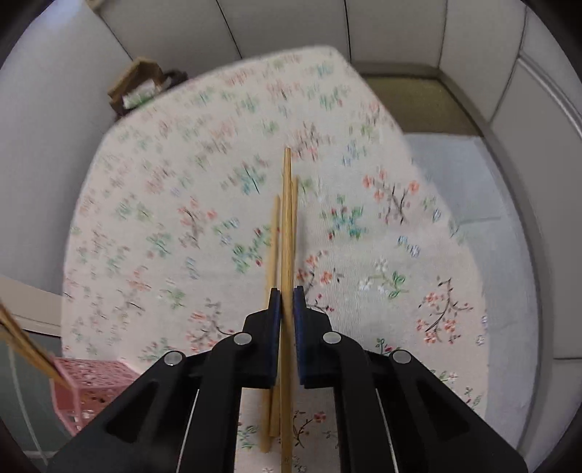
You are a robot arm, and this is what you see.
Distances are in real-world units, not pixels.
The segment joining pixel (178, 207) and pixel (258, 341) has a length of 218 mm.
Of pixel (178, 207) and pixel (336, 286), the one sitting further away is pixel (178, 207).
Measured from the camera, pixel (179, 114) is 316 mm away.
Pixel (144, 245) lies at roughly 237 mm from the camera.
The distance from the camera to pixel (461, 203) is 477 mm.
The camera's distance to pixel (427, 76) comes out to 638 mm.
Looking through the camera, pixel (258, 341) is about 79 mm away.
